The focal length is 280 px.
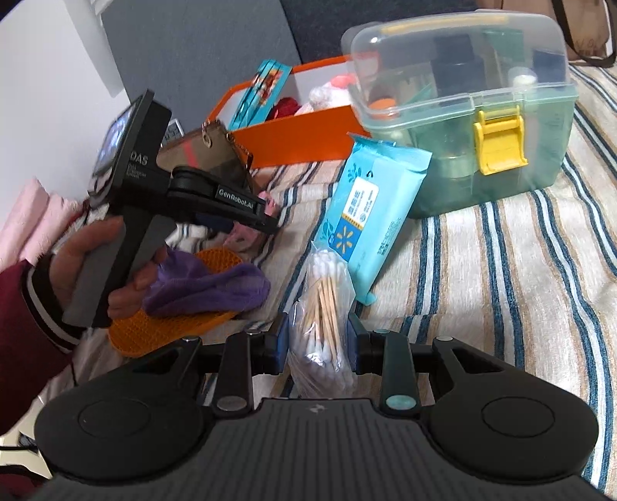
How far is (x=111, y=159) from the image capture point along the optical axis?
141mm

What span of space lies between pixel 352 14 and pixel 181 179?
475 mm

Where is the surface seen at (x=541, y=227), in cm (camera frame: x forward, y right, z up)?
(20.0, 20.2, 2.0)

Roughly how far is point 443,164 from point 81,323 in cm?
29.7

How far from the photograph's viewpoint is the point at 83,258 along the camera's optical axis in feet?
0.454

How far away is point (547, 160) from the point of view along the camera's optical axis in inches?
7.86

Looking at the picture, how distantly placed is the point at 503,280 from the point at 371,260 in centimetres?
10.6

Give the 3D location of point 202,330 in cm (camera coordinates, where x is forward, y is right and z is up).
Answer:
(22.4, -9.5, -6.7)

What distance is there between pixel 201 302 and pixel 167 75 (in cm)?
67.2

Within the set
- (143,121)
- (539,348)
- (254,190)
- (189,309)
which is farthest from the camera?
(254,190)

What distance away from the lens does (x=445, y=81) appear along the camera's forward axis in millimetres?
170

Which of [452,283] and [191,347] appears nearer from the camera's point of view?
[191,347]

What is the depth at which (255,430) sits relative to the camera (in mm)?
48

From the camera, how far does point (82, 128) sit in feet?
2.528

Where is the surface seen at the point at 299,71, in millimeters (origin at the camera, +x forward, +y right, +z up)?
(435, -28, 310)

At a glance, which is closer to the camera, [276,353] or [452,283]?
[276,353]

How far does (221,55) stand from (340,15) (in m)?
0.282

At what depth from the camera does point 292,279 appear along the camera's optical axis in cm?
26.4

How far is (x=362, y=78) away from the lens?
0.606ft

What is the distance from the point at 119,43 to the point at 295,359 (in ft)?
3.196

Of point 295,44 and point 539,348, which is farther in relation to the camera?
point 295,44

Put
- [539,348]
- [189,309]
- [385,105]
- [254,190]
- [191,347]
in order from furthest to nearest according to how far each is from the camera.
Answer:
1. [254,190]
2. [189,309]
3. [385,105]
4. [539,348]
5. [191,347]

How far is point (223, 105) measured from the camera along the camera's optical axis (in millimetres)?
489
